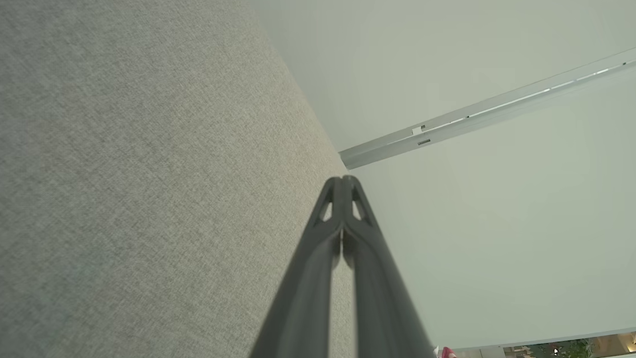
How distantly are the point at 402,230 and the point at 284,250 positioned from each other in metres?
0.791

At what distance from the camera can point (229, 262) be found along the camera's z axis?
7.87 inches

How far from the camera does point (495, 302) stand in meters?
1.054

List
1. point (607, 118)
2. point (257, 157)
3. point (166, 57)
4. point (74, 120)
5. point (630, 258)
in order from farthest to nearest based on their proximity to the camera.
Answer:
1. point (630, 258)
2. point (607, 118)
3. point (257, 157)
4. point (166, 57)
5. point (74, 120)

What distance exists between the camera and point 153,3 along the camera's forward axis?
20.5 cm

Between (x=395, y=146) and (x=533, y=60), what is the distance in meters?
0.377

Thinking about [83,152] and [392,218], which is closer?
[83,152]

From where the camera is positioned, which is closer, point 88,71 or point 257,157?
point 88,71

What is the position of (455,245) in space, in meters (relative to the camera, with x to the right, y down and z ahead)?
(0.483, 0.232, 0.952)

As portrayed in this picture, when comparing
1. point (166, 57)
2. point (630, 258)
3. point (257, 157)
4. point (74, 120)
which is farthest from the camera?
point (630, 258)

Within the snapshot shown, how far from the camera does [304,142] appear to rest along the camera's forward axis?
1.152 ft

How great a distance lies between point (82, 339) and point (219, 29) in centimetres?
25.8

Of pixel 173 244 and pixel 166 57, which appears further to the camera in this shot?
pixel 166 57

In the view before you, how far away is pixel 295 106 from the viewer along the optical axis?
14.40 inches

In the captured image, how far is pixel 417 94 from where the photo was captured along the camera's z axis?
0.684m

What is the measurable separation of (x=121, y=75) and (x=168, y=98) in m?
0.030

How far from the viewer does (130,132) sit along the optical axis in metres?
0.165

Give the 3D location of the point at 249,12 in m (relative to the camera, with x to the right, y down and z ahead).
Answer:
(-0.084, -0.205, 0.336)

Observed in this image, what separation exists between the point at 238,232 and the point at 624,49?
84.8 cm

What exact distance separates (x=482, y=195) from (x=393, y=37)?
54.0cm

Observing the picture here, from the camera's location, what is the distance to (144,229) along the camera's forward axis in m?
0.158

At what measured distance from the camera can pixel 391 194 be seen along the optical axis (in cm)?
89.2

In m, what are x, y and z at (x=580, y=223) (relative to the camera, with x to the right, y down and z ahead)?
(0.805, 0.138, 0.788)
